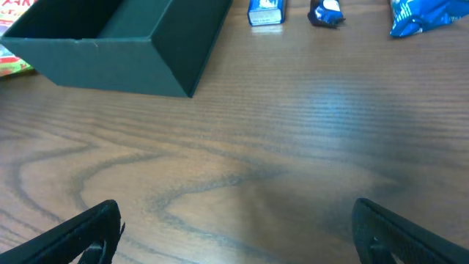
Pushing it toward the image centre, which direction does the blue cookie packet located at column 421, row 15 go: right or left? left
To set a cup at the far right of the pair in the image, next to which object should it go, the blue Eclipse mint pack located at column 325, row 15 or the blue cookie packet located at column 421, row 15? the blue cookie packet
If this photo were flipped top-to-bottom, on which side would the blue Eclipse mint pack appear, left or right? right
